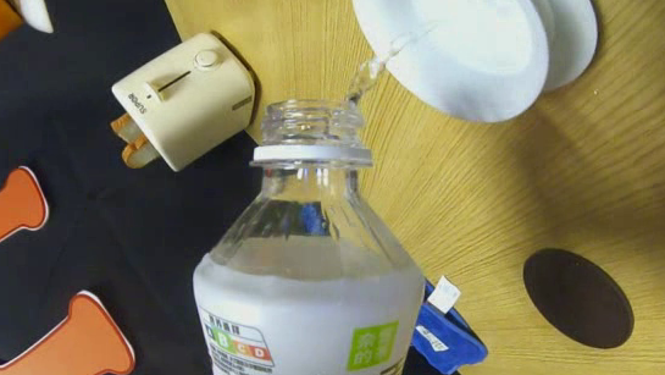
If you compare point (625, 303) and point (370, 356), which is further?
point (625, 303)

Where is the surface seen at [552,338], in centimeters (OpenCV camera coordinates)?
(22.0, 15.3, 31.1)

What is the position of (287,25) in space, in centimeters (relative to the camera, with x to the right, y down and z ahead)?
(-3.8, -17.6, 33.9)

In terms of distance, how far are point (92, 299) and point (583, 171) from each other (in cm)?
61.4

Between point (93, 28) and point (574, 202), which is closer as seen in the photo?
point (574, 202)

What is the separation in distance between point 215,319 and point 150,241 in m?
0.55

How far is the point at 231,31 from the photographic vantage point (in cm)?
43.7

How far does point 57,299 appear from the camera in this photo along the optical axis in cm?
47.2

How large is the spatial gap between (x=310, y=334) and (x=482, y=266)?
318 mm

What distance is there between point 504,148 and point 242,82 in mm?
334

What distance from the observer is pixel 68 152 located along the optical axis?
0.52 metres

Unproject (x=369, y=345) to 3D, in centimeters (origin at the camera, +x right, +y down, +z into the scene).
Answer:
(0.8, 3.7, 7.5)

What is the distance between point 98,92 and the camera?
533 millimetres

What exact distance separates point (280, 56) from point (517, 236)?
302mm

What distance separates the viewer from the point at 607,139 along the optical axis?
172 mm

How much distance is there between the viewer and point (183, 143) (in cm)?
48.8

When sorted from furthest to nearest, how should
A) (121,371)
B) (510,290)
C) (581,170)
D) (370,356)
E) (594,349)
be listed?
(121,371) > (510,290) > (594,349) > (581,170) > (370,356)

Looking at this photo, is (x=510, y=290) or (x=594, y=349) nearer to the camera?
(x=594, y=349)

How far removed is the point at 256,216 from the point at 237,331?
0.102ft

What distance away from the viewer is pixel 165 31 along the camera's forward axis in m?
0.57

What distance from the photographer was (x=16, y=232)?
1.610 ft

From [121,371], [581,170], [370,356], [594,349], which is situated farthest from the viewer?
[121,371]

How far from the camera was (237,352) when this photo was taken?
76mm
